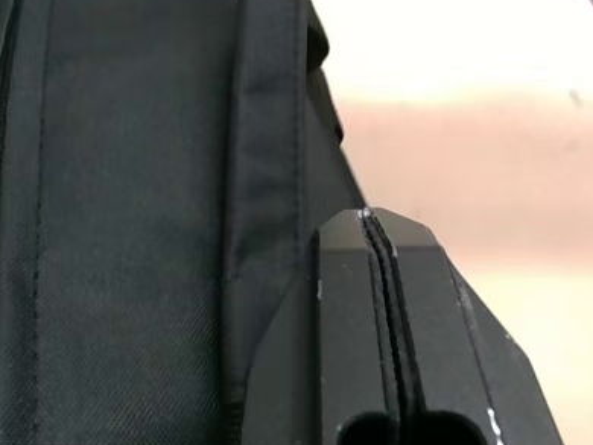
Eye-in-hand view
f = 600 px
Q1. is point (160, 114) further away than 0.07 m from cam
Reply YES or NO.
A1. YES

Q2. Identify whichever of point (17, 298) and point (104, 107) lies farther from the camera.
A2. point (104, 107)

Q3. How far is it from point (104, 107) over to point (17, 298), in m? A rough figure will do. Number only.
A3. 0.05

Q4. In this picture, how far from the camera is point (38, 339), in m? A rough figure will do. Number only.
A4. 0.10

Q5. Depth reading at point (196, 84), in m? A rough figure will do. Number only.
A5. 0.15

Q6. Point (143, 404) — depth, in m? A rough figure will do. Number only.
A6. 0.09

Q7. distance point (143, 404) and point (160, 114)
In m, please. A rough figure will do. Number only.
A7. 0.07

